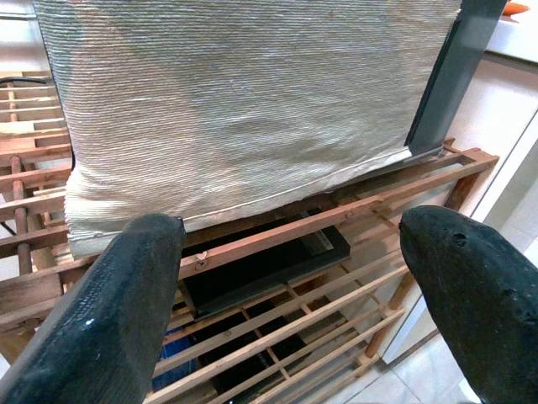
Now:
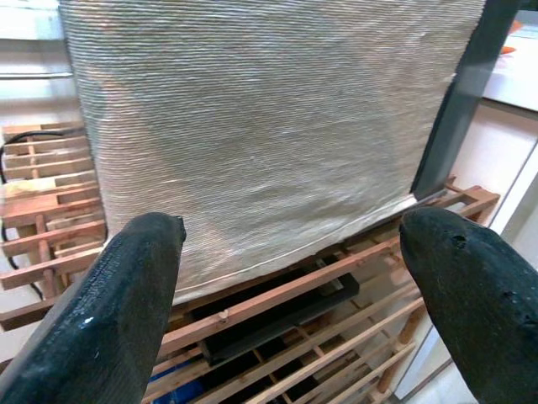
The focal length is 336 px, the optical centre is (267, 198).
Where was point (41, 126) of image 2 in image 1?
[23, 73]
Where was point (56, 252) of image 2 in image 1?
[32, 193]
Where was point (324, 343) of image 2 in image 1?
[311, 303]
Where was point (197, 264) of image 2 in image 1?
[172, 198]
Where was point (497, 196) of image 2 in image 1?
[496, 158]
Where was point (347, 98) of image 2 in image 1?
[338, 23]
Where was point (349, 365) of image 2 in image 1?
[337, 329]
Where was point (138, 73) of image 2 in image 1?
out of view
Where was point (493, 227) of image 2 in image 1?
[491, 194]
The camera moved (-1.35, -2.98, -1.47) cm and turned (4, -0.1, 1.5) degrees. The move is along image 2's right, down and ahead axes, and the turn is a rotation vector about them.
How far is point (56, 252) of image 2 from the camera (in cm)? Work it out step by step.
Match in image 1: (32, 193)
Lens distortion: small
With the camera's turn undone = (32, 193) rotated by (-4, 0.1, -1.5) degrees = (33, 223)
Disparity in y = 223 - 252 = -29 px
Pixels from centre = 223 - 198 = 25 px
Depth = (focal length · move down - pixels from centre · move ahead) / disparity = (336 · (-2.98) - 25 · (-1.47)) / (-29) = (-1001.28 - (-36.75)) / (-29) = -964.53 / (-29) = 33.3 cm
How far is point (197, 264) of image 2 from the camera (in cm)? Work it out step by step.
Match in image 1: (172, 198)
Lens distortion: small
With the camera's turn undone = (172, 198) rotated by (-4, 0.1, -1.5) degrees = (173, 224)
Disparity in y = 224 - 264 = -40 px
Pixels from centre = 224 - 198 = 26 px
Depth = (focal length · move down - pixels from centre · move ahead) / disparity = (336 · (-2.98) - 26 · (-1.47)) / (-40) = (-1001.28 - (-38.22)) / (-40) = -963.06 / (-40) = 24.1 cm
